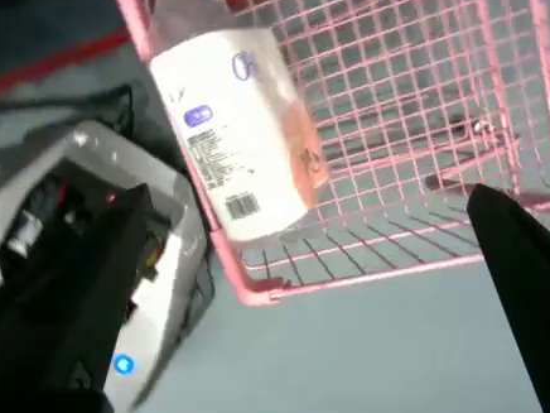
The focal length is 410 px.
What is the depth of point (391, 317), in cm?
107.1
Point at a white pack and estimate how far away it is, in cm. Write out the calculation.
Pixel: (234, 137)
Opposite edges: (202, 34), (287, 227)
Size in the image = √((287 − 202)² + (227 − 34)²) = 211 px
True size ≈ 16.0 cm
Distance from the camera = focal length × true size ÷ size in the image = 410 × 16.0 ÷ 211 = 31.1 cm
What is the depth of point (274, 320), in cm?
105.9
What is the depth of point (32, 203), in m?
0.893
